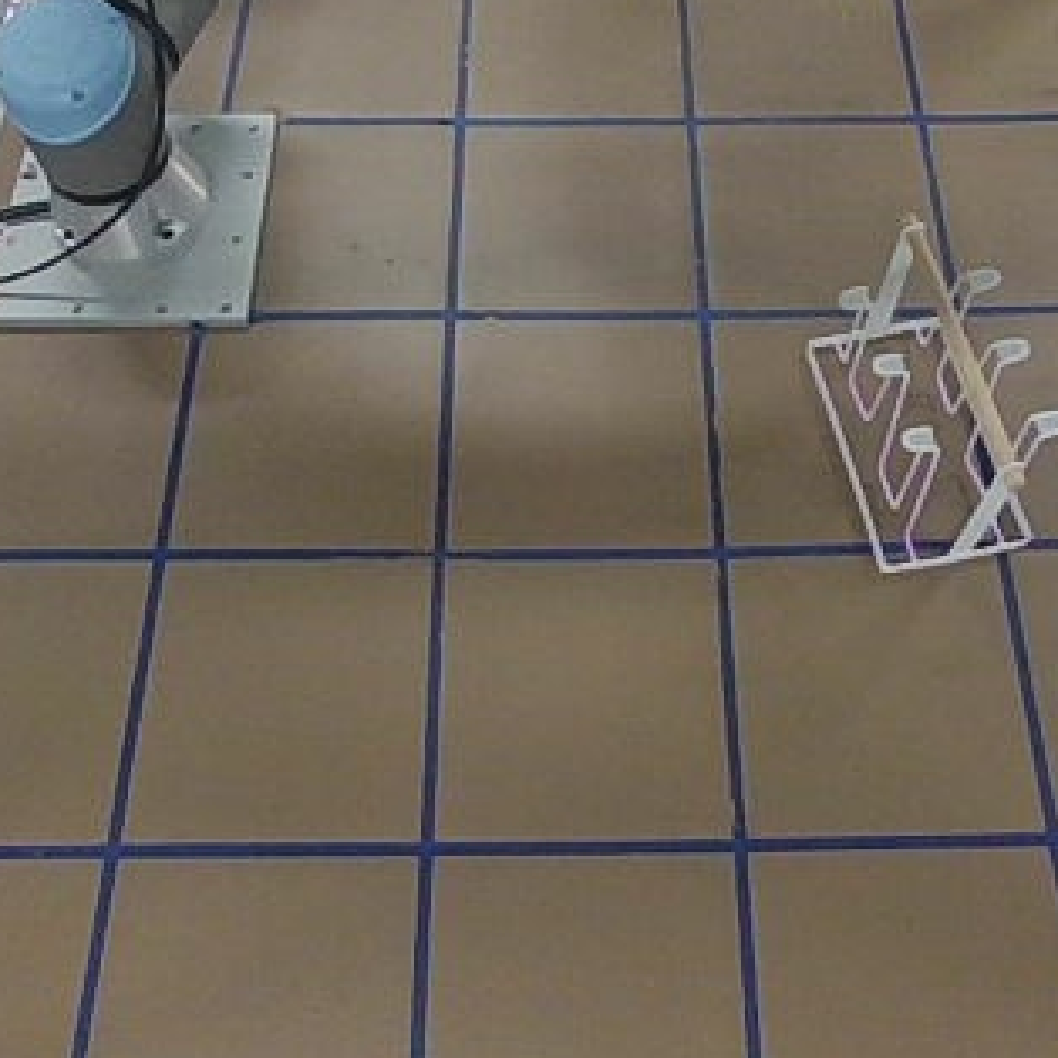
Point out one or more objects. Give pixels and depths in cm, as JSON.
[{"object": "white wire cup rack", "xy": [914, 395], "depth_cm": 113.6}]
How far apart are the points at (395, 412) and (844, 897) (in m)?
0.548
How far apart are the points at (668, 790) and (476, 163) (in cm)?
64.2
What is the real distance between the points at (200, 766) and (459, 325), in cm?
44.8
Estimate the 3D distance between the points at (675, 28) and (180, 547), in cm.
75.3
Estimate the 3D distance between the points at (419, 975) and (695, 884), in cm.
21.2
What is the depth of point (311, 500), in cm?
108.9
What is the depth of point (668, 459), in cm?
110.5
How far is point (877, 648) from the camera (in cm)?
102.0
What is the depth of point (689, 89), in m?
1.319
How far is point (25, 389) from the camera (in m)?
1.146
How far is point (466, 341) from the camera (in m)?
1.169
